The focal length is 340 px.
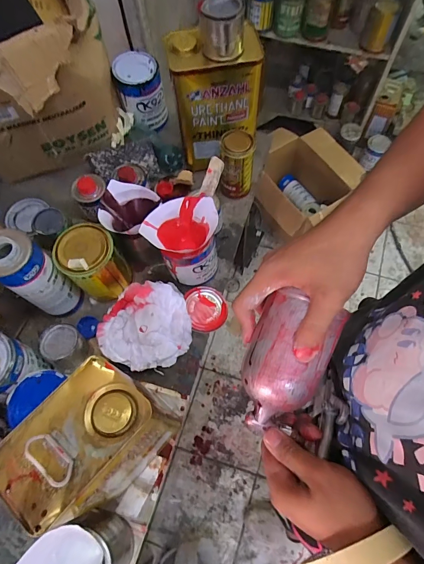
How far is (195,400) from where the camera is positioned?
1277mm

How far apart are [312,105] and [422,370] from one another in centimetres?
178.8

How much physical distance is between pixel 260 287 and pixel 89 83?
2.138 feet

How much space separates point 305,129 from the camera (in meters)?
1.818

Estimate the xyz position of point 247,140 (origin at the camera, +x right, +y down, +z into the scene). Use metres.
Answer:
(0.072, -0.283, 0.708)

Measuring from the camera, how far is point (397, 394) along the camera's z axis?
0.816ft

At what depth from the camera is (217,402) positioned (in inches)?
50.35

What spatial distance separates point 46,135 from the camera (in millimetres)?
769

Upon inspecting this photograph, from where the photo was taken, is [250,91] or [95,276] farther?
[250,91]

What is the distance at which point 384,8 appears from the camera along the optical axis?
1312mm

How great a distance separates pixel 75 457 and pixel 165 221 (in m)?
0.409

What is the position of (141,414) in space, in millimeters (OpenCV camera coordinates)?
(-77, 148, 371)

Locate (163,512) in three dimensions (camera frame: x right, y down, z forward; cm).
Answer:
(-17.1, 81.3, 114.9)

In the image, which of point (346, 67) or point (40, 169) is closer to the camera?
point (40, 169)

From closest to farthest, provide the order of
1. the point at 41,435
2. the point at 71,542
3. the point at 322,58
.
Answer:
the point at 41,435, the point at 71,542, the point at 322,58

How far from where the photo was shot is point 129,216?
0.699m

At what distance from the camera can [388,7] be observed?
131.3cm

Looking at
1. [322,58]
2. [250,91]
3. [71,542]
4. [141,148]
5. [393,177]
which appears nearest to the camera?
[393,177]

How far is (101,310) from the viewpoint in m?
0.715

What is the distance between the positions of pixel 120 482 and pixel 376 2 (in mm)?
1787

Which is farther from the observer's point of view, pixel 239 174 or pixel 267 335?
pixel 239 174

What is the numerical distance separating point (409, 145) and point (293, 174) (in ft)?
4.277

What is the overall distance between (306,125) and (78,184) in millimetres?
1450
